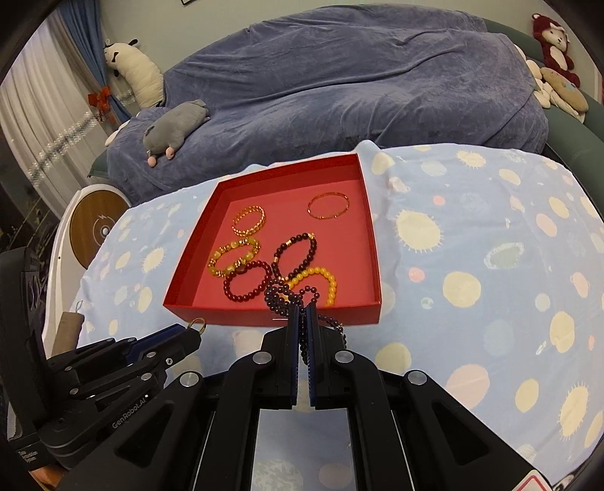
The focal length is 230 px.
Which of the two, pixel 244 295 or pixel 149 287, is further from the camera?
pixel 149 287

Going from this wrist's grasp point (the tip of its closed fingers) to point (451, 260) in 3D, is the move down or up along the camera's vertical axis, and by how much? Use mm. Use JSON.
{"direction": "up", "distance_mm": 29}

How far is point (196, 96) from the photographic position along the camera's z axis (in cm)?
113.3

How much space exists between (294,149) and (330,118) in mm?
180

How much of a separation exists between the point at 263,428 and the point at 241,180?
360mm

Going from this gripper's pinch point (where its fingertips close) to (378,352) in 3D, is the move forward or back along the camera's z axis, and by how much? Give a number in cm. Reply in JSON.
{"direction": "forward", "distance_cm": 6.9}

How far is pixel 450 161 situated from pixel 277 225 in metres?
0.33

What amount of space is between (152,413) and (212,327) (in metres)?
0.23

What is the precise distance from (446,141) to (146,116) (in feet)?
5.47

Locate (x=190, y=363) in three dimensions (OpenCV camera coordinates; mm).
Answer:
(-136, 131, 237)

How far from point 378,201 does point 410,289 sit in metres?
0.14

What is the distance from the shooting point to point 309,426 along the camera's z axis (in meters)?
0.17

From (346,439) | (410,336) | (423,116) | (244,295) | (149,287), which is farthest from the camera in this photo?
(423,116)

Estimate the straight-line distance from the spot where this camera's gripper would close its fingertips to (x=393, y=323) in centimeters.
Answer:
12.4

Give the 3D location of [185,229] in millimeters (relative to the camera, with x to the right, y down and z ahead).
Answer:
(-225, -46, 404)

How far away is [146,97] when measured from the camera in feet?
3.85

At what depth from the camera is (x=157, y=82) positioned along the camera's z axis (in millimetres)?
1124

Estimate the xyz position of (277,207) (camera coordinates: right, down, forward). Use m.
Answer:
(-0.041, -0.074, 0.365)

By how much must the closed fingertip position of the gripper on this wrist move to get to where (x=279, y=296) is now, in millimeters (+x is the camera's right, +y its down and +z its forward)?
(-16, -11, 8)

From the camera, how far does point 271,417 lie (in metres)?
0.18

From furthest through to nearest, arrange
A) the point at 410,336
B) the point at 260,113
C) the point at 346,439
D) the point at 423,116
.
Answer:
the point at 260,113 > the point at 423,116 > the point at 410,336 > the point at 346,439

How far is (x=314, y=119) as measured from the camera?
75.2 cm

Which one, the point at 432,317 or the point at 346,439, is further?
the point at 432,317

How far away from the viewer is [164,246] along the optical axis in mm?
395

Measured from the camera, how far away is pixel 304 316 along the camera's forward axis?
116mm

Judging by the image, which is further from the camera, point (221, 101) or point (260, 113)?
point (221, 101)

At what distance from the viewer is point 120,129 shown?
96.4cm
